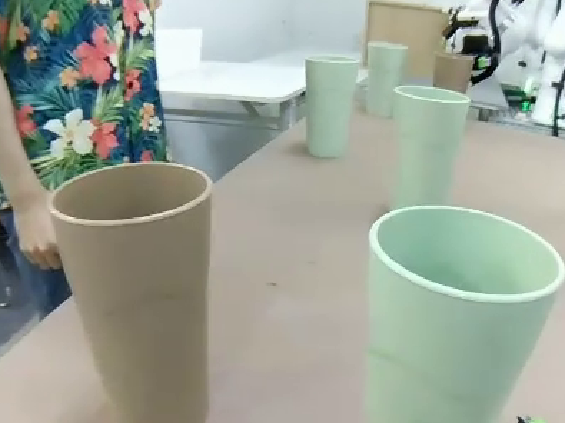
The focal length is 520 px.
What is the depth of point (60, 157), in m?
0.711
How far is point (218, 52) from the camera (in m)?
2.476
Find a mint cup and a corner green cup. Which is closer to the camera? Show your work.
Mint cup: at (438, 306), depth ~ 19.6 cm
Corner green cup: at (329, 73), depth ~ 75.4 cm
Comparison: 19.6 < 75.4
Answer: mint cup
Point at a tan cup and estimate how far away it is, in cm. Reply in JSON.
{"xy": [133, 223], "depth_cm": 22.5}
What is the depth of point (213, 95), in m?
1.314
